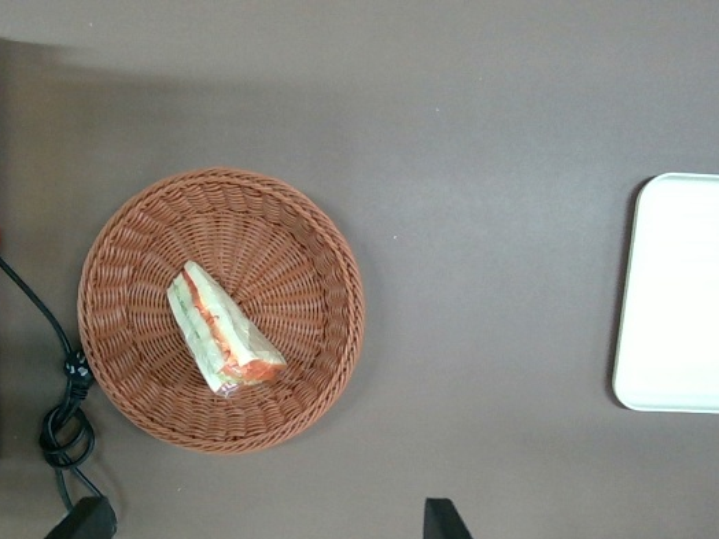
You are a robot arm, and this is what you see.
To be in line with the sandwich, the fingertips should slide 7.1 cm left.
